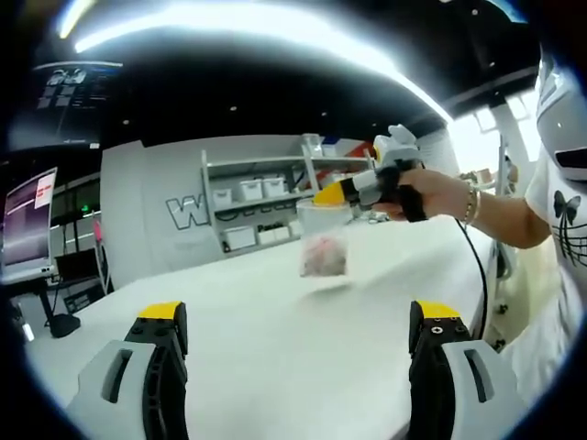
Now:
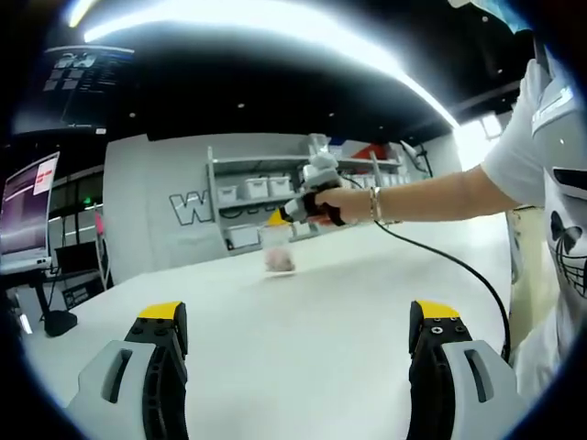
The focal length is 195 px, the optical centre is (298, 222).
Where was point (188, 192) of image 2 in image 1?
[184, 197]
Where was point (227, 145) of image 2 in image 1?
[221, 148]
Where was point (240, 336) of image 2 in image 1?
[226, 331]
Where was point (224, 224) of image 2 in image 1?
[220, 226]
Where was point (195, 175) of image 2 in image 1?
[190, 179]
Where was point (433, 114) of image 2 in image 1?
[426, 109]
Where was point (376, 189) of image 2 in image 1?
moved
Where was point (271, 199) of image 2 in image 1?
[267, 200]
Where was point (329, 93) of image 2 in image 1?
[321, 92]
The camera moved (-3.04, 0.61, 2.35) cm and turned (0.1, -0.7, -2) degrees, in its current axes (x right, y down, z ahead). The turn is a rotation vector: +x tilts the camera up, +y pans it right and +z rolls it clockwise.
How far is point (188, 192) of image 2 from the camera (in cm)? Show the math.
Same point in image 1: (184, 197)
Lens distortion: too large to triangulate
Estimated depth ≈ 248.0 cm
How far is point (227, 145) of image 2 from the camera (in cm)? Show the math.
Same point in image 1: (221, 148)
Lens distortion: too large to triangulate
Estimated depth ≈ 288.1 cm
